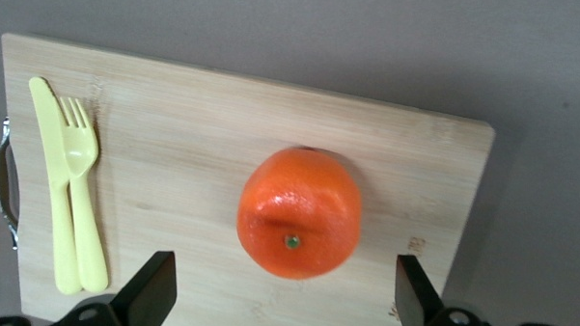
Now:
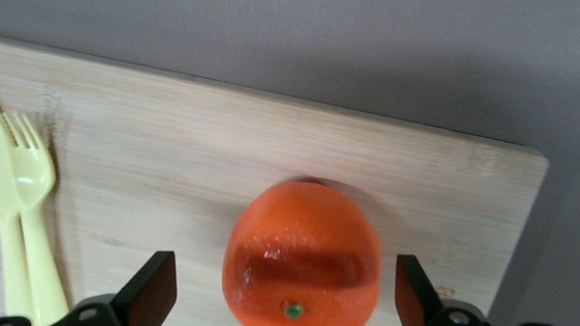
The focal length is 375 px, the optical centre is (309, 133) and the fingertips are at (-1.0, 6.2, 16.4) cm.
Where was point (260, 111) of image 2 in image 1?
[265, 94]
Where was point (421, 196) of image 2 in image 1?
[394, 161]
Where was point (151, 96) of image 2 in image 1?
[177, 83]
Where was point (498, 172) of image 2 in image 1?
[455, 140]
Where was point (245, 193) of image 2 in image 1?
[253, 161]
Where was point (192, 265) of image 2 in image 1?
[209, 224]
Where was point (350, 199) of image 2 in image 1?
[338, 163]
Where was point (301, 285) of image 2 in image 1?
[298, 224]
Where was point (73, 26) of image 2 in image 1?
[114, 28]
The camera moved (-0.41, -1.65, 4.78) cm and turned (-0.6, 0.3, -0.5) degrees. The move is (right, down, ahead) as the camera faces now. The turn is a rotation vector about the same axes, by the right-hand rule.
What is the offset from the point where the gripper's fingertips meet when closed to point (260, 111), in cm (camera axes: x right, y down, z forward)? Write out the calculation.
Match in image 1: (265, 94)
Lens distortion: small
With the camera's turn undone = (265, 94) rotated by (0.6, -0.3, 0.5) degrees = (263, 90)
Shift in y = 90 − 111 = -21 px
Pixels from centre = 90 − 133 = -43 px
Depth = (focal length × move down − pixels from centre × move ahead) ÷ shift = (375 × (-1.65) − (-43) × 4.78) ÷ (-21) = (-618.75 − (-205.54)) ÷ (-21) = -413.21 ÷ (-21) = 19.7 cm
Right of the camera = (x − centre x) × depth ÷ focal length = (260 − 309) × 19.7 ÷ 375 = -2.6 cm
Down from the camera = (y − centre y) × depth ÷ focal length = (111 − 133) × 19.7 ÷ 375 = -1.2 cm
From the fingertips = (right, down, depth) − fingertips = (-2.6, -1.2, 19.7) − (-1.0, 6.2, 16.4) = (-1.6, -7.4, 3.3) cm
Between the fingers? no
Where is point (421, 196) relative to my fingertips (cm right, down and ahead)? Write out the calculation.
Match in image 1: (394, 161)
Lens distortion: small
With the camera's turn undone = (394, 161) rotated by (0.6, -0.3, 0.5) degrees = (392, 158)
Shift in y = 158 − 196 = -38 px
Pixels from centre = 158 − 133 = 25 px
Depth = (focal length × move down − pixels from centre × move ahead) ÷ shift = (375 × (-1.65) − 25 × 4.78) ÷ (-38) = (-618.75 − 119.5) ÷ (-38) = -738.25 ÷ (-38) = 19.4 cm
Right of the camera = (x − centre x) × depth ÷ focal length = (421 − 309) × 19.4 ÷ 375 = 5.8 cm
Down from the camera = (y − centre y) × depth ÷ focal length = (196 − 133) × 19.4 ÷ 375 = 3.3 cm
From the fingertips = (right, down, depth) − fingertips = (5.8, 3.3, 19.4) − (-1.0, 6.2, 16.4) = (6.8, -2.9, 3.0) cm
Between the fingers? no
